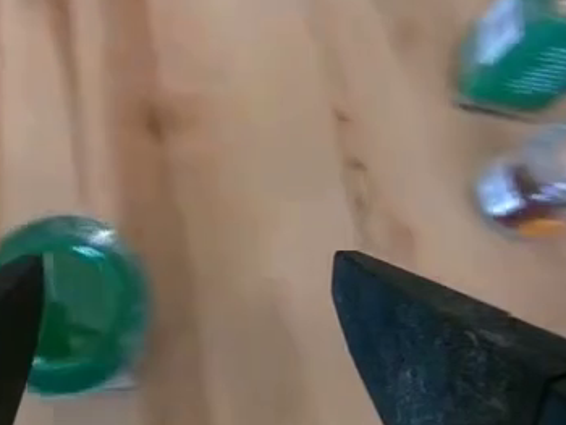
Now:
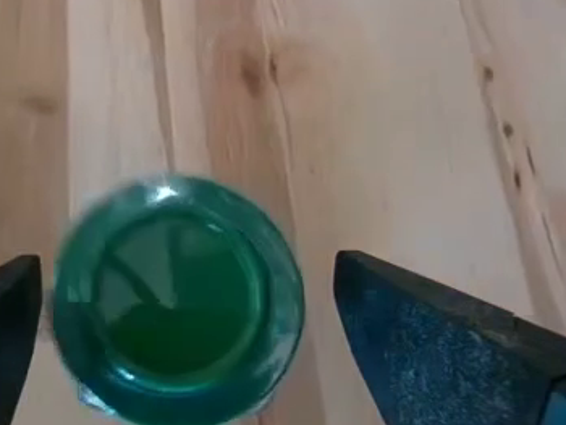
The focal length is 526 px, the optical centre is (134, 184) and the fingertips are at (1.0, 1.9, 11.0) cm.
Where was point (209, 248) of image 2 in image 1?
[80, 267]
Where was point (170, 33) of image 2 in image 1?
[86, 89]
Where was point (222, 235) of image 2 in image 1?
[90, 257]
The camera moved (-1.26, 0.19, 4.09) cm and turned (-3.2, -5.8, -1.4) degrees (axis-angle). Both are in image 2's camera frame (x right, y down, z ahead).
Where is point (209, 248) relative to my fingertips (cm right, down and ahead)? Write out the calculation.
In image 1: (80, 267)
Lens distortion: small
Corrected for the turn = (80, 267) rotated by (3.2, 5.8, 1.4) degrees = (132, 236)
Disparity in x = 132 - 209 = -77 px
Pixels from centre = 132 - 134 = -2 px
Depth = (focal length * move right - pixels from centre * move ahead) / disparity = (526 * (-1.26) - (-2) * 4.09) / (-77) = (-662.76 - (-8.18)) / (-77) = -654.58 / (-77) = 8.5 cm
Right of the camera = (x - centre x) * depth / focal length = (209 - 134) * 8.5 / 526 = 1.2 cm
Down from the camera = (y - centre y) * depth / focal length = (248 - 184) * 8.5 / 526 = 1.0 cm
From the fingertips = (right, down, depth) - fingertips = (1.2, 1.0, 8.5) - (1.0, 1.9, 11.0) = (0.2, -0.9, -2.5) cm
Would the fingertips close on that exact spot? maybe
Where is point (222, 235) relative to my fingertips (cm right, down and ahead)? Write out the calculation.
In image 1: (90, 257)
Lens distortion: small
Corrected for the turn = (90, 257) rotated by (3.2, 5.8, 1.4) degrees = (142, 227)
Disparity in x = 142 - 222 = -80 px
Pixels from centre = 142 - 134 = 8 px
Depth = (focal length * move right - pixels from centre * move ahead) / disparity = (526 * (-1.26) - 8 * 4.09) / (-80) = (-662.76 - 32.72) / (-80) = -695.48 / (-80) = 8.7 cm
Right of the camera = (x - centre x) * depth / focal length = (222 - 134) * 8.7 / 526 = 1.5 cm
Down from the camera = (y - centre y) * depth / focal length = (235 - 184) * 8.7 / 526 = 0.8 cm
From the fingertips = (right, down, depth) - fingertips = (1.5, 0.8, 8.7) - (1.0, 1.9, 11.0) = (0.5, -1.1, -2.3) cm
Would the fingertips close on that exact spot? maybe
